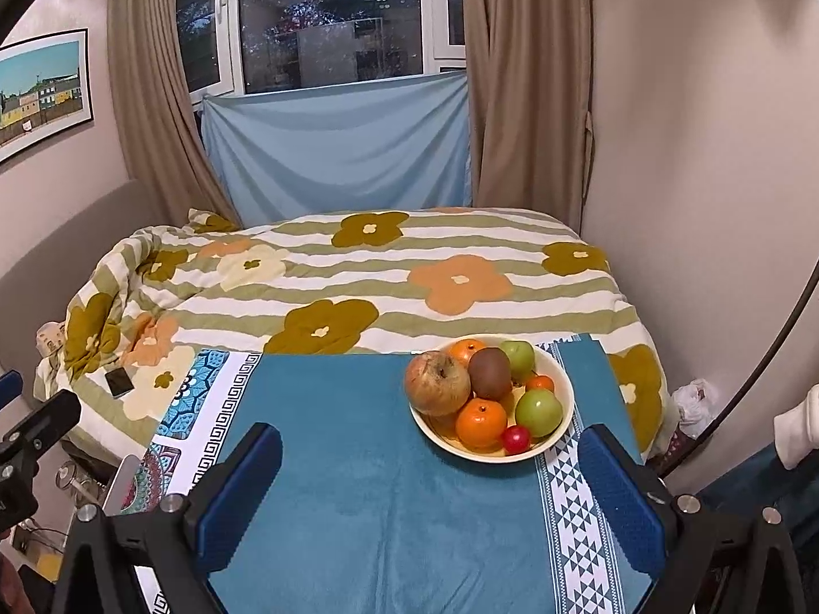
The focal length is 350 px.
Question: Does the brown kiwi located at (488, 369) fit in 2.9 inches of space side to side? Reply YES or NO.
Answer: YES.

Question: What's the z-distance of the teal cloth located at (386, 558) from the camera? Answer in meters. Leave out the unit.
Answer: 0.29

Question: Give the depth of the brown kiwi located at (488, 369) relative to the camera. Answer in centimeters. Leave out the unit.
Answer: 38

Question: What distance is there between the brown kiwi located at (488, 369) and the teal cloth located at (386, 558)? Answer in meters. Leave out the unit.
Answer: 0.23

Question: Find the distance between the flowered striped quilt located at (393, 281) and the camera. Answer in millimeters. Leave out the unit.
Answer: 990

